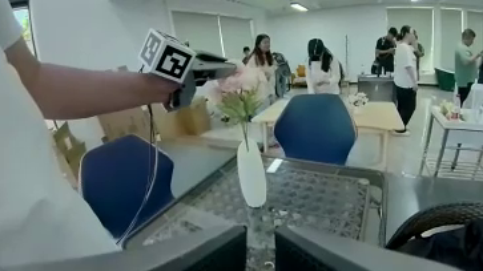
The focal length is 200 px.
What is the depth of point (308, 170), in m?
0.735
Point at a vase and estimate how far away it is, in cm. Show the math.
Pixel: (250, 173)
Endpoints: (245, 134), (257, 208)
Apparent size = sqrt((257 - 245)^2 + (208 - 134)^2) = 75 px
True size ≈ 22.2 cm
Depth = focal length * true size / apparent size = 200 * 22.2 / 75 = 59.2 cm
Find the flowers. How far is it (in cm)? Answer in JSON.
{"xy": [237, 100], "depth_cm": 48.2}
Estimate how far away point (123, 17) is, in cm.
265.0
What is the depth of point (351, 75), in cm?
564.5
